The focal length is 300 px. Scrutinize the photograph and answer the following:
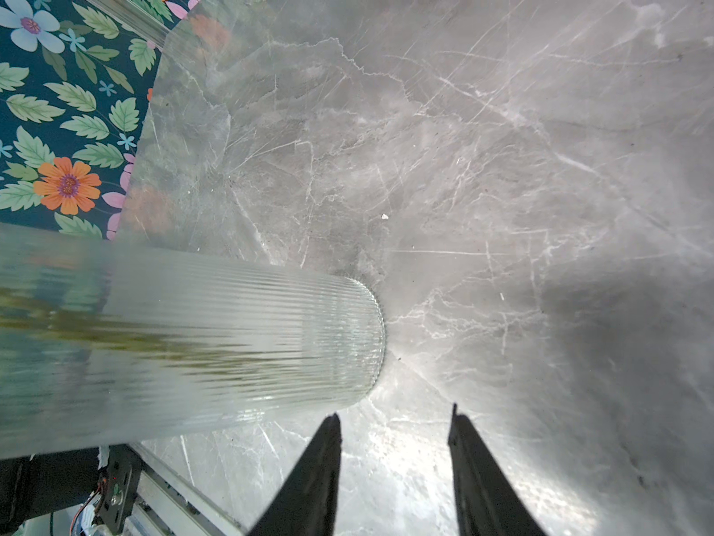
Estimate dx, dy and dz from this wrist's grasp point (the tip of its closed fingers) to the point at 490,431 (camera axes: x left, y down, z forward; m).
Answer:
(-0.059, 0.031, 0.055)

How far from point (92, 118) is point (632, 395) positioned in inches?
37.12

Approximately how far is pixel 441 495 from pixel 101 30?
989mm

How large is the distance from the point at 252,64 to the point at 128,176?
493 mm

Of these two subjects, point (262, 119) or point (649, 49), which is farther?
point (262, 119)

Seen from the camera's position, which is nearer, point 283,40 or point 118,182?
point 283,40

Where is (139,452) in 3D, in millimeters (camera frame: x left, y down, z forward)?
(255, 205, 398)

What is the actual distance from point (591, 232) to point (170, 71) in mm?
799

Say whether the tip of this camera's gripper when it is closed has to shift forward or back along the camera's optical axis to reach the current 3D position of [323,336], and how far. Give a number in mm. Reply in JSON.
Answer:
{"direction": "forward", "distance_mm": 80}

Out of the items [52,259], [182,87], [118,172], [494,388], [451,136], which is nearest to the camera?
[52,259]

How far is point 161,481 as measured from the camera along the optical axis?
35.3cm

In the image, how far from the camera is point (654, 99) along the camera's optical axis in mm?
126

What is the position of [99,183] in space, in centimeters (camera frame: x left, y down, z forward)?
(53.7, -16.9, 69.9)

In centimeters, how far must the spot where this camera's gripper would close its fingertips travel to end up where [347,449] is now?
13.0

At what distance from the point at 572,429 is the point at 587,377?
0.023 meters

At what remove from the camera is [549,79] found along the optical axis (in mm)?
160

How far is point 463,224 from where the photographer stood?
0.179 metres

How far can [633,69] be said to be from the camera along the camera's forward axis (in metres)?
0.134

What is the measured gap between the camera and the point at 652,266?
118 mm

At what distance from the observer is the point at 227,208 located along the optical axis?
37.7 centimetres

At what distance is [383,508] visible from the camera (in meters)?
0.182

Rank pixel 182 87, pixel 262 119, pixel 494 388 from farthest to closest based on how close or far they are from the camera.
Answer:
pixel 182 87 > pixel 262 119 > pixel 494 388

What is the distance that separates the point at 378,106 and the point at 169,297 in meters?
0.201

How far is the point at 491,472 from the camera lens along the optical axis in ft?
0.220

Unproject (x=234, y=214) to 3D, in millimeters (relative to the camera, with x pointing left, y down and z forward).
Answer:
(138, -59, 364)

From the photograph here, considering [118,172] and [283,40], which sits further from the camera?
[118,172]

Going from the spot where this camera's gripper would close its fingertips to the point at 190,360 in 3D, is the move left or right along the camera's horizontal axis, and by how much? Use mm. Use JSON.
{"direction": "left", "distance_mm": 77}
